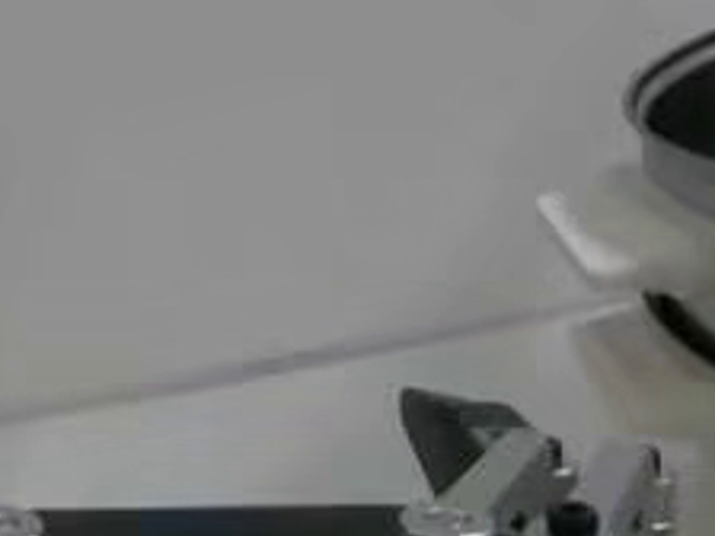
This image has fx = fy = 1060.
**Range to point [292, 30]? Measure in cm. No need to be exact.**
68

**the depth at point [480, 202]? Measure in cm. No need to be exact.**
74

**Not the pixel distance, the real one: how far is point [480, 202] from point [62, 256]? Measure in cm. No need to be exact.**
29

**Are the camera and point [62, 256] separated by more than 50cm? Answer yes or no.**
Yes.

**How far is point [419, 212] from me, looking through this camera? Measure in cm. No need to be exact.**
73

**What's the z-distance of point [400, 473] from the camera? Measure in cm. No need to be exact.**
61

